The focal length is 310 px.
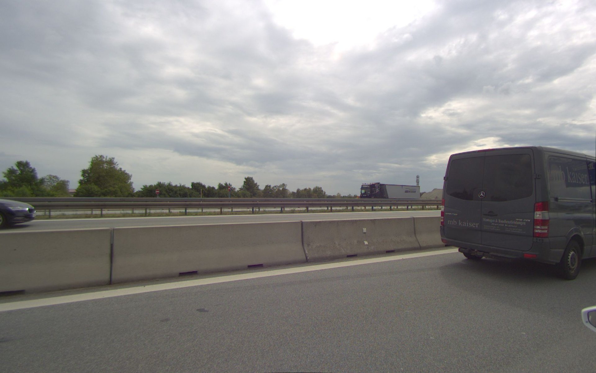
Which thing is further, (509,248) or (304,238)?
(304,238)

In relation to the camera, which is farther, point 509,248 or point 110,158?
point 110,158

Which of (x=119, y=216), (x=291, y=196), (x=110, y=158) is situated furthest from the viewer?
(x=110, y=158)

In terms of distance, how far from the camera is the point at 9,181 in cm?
7312

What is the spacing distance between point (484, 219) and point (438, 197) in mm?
955

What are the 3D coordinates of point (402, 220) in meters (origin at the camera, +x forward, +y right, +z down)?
(5.95, 1.98, 0.59)

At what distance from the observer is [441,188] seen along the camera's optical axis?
5265 mm

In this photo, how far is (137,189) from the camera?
54.7m

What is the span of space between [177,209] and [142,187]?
122 feet

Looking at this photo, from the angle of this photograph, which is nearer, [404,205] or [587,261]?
[404,205]

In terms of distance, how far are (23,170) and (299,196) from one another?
83.7 meters

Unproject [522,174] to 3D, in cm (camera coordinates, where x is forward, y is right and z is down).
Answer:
(483, 351, -21)

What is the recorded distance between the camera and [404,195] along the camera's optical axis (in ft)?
19.7

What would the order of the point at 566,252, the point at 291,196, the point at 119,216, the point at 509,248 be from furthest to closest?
the point at 291,196
the point at 119,216
the point at 566,252
the point at 509,248

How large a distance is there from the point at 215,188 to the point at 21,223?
52.8m

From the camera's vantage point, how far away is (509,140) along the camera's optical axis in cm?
486

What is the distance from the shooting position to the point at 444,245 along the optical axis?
515 centimetres

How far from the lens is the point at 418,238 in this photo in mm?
5879

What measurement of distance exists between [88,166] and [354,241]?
2703 inches

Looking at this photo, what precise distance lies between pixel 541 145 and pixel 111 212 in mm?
17899

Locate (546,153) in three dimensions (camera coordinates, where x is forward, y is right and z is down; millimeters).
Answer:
(5270, 4245, -578)

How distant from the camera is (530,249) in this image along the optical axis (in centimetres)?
487

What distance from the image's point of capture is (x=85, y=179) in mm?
61059
